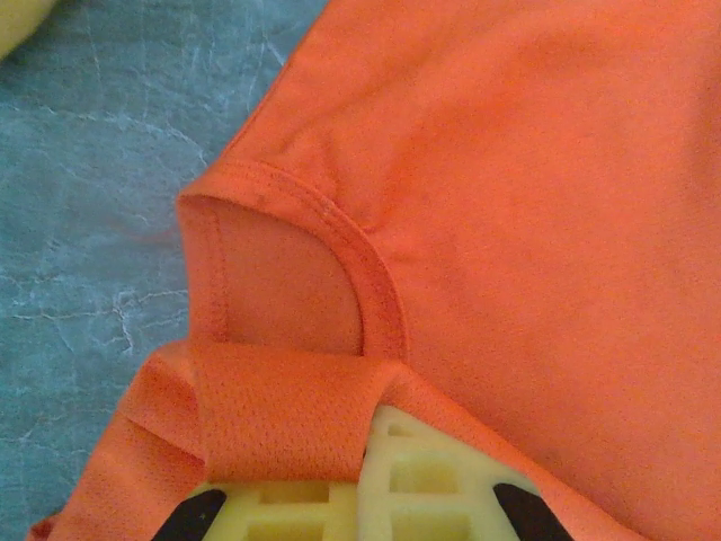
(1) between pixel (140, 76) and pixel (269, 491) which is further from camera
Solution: Pixel (140, 76)
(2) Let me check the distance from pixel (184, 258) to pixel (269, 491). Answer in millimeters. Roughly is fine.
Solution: 102 mm
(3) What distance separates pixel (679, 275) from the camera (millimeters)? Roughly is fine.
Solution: 149 mm
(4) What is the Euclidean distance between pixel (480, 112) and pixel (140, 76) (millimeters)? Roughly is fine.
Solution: 118 mm
